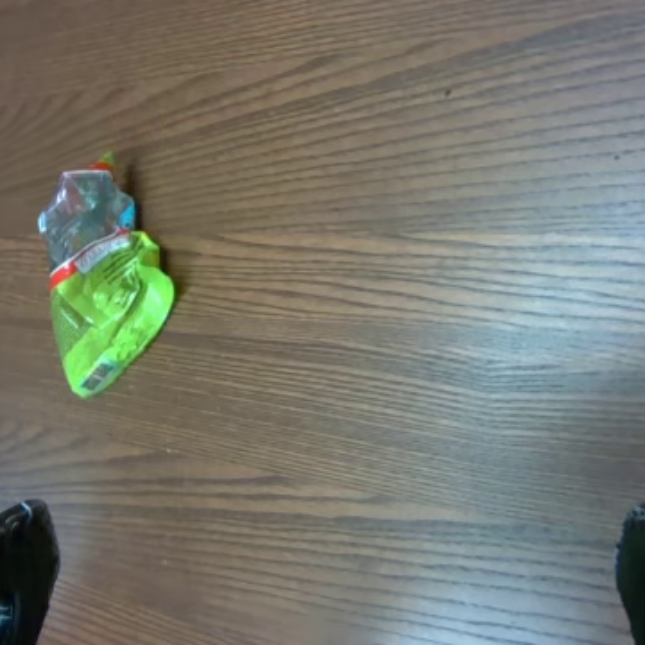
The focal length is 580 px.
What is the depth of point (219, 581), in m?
0.414
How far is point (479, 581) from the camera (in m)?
0.337
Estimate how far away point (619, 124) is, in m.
0.312
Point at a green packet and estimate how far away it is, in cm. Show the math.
Position in the image: (113, 292)
Opposite edges: (62, 265), (144, 348)
Apparent span = √((144 − 62)² + (348 − 265)²) = 117 px
Actual span ≈ 8.1 cm
Depth = focal length × actual span / apparent span = 580 × 8.1 / 117 = 40.2 cm
